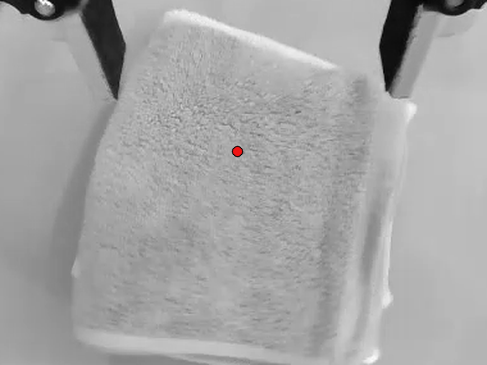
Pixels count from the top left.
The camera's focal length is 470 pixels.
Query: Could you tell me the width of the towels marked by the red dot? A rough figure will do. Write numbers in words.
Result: Seventeen centimetres
